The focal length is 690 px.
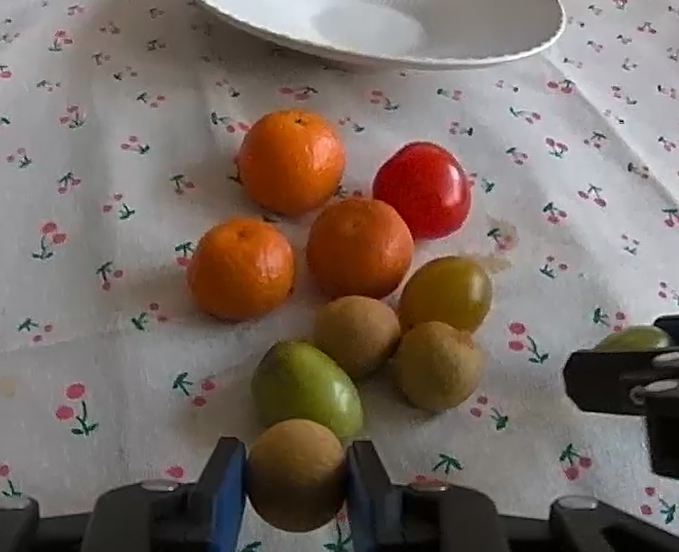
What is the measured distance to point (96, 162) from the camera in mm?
279

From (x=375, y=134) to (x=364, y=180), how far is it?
0.036 m

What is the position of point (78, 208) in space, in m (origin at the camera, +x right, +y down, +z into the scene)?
(-0.105, -0.028, 0.260)

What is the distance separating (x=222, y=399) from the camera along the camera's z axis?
0.208m

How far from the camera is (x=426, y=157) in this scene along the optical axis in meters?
0.263

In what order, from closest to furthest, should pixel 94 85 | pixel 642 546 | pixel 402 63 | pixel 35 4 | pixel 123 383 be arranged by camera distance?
pixel 642 546
pixel 123 383
pixel 402 63
pixel 94 85
pixel 35 4

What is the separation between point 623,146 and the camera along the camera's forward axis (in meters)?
0.339

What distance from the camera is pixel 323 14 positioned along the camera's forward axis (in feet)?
1.277

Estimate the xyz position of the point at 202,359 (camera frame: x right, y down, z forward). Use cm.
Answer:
(-4.4, 2.7, 21.7)

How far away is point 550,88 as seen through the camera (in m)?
0.371

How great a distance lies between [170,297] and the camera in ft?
0.764

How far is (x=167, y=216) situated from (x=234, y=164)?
1.66 inches

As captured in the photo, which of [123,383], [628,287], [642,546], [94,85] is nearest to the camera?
[642,546]

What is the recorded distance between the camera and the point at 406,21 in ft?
1.295

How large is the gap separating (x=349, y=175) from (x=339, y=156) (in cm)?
2.4

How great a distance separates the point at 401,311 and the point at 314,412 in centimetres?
5.5

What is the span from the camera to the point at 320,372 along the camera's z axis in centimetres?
19.3

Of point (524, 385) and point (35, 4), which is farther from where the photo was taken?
point (35, 4)

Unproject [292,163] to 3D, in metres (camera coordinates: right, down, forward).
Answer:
(-0.018, -0.042, 0.256)

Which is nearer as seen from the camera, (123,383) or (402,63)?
(123,383)

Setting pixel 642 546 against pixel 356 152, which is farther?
pixel 356 152

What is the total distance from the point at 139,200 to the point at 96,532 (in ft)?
0.648

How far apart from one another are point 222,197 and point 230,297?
0.069 metres
